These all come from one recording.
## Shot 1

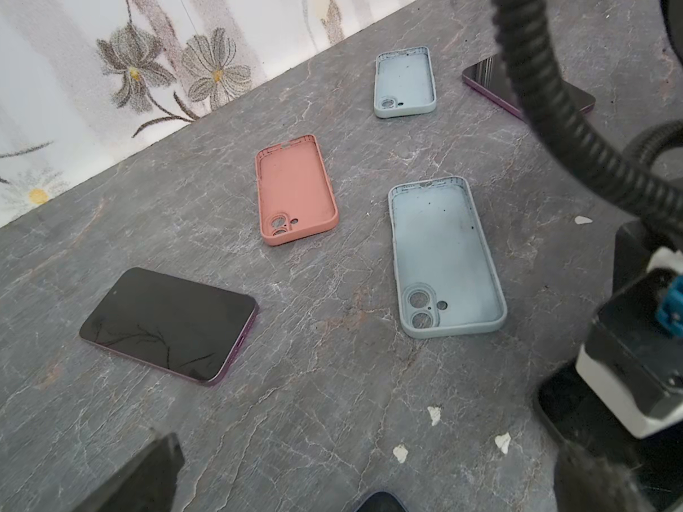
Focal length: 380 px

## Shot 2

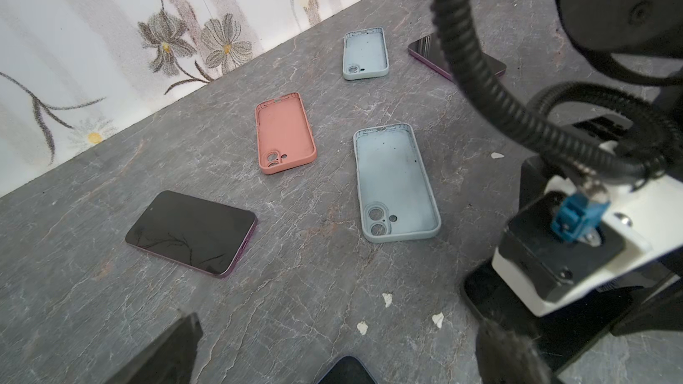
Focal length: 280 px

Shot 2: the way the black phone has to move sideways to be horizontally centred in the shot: right.
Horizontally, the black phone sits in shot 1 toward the left.
